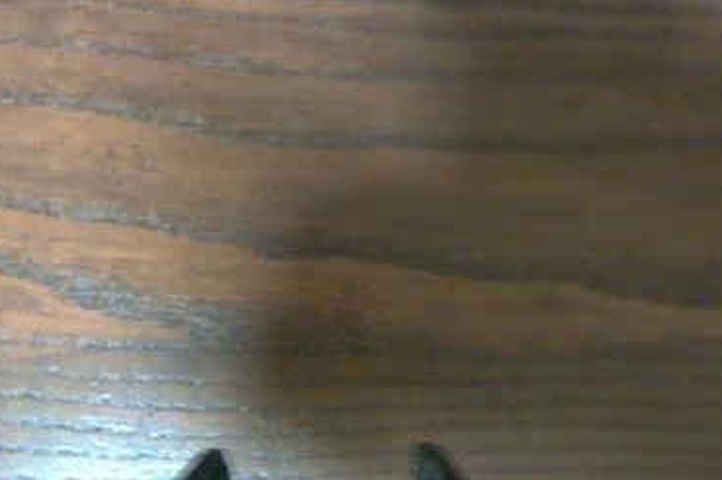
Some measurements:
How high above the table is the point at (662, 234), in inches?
Its height is 0.0 inches.
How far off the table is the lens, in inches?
It's 5.7 inches up.
